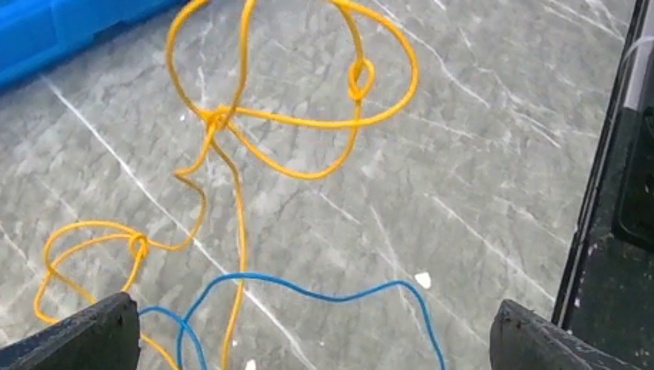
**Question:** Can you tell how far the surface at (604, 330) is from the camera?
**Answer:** 32.8 cm

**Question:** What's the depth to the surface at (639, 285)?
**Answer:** 34.7 cm

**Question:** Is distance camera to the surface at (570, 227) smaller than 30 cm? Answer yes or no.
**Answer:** no

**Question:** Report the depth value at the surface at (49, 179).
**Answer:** 35.9 cm

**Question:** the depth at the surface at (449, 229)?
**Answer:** 36.2 cm

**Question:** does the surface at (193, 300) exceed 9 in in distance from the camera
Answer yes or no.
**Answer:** yes

